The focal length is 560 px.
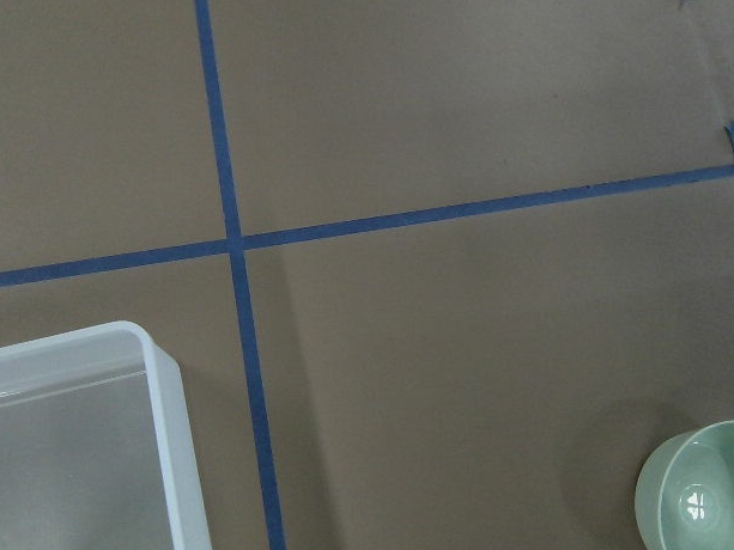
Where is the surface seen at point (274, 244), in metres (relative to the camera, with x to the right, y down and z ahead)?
(-0.063, -0.021, 0.383)

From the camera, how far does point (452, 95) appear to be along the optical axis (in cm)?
42.2

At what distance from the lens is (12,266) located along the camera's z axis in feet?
1.18

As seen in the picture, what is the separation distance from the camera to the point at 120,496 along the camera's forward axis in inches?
13.36

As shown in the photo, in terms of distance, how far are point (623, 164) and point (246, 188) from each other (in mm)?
284

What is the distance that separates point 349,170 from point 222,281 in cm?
11.9

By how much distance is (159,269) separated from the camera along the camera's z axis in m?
0.37

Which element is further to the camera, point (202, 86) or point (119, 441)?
point (202, 86)

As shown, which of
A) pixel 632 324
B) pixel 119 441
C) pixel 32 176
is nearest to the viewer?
pixel 119 441

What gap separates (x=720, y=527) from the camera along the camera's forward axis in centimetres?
37.5

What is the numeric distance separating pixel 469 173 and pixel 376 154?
7.0 cm

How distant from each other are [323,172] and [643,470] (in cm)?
30.0

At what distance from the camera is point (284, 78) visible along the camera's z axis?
40.9 cm

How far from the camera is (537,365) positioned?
0.39 m

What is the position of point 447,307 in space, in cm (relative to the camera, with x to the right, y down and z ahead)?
(5.6, 2.3, 38.8)

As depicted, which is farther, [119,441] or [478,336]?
[478,336]

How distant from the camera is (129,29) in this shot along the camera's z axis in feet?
1.32

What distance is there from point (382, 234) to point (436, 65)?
14.2cm

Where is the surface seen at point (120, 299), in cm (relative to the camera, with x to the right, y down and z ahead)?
(-16.1, 1.6, 36.4)

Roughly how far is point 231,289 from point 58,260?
0.11m

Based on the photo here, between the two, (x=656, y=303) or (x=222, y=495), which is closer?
(x=222, y=495)

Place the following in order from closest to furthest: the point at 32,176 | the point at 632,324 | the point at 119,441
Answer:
the point at 119,441
the point at 32,176
the point at 632,324

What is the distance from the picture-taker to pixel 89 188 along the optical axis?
376mm
